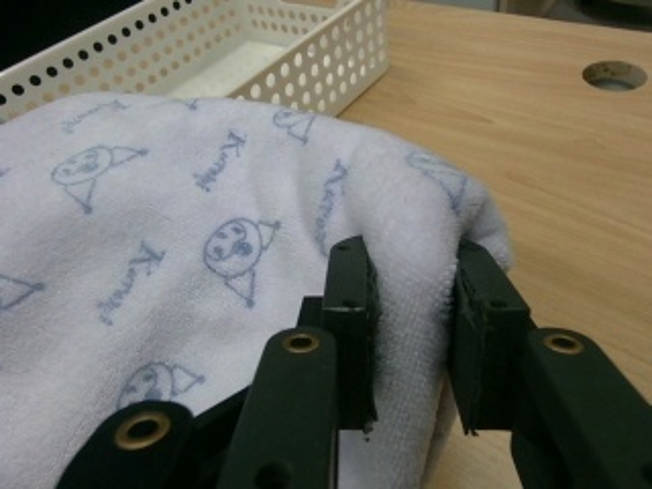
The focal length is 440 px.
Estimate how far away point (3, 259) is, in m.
0.114
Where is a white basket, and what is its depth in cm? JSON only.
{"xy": [292, 56], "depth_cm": 30.6}
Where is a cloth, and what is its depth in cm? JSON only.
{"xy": [143, 214], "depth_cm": 12.5}
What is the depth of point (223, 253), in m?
0.119
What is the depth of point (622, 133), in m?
0.320
